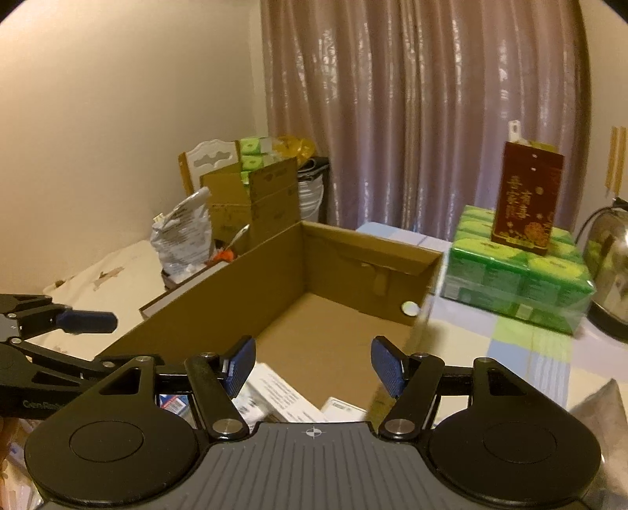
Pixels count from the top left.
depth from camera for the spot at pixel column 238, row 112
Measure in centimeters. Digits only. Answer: 166.1
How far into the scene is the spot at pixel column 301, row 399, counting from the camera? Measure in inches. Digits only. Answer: 9.3
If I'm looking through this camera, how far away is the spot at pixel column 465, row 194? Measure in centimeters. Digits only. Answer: 129.1
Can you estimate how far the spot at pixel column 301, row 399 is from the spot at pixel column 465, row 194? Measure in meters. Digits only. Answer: 1.397
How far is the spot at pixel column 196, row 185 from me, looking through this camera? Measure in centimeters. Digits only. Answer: 124.5
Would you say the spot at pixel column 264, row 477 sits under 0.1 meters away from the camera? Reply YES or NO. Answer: YES
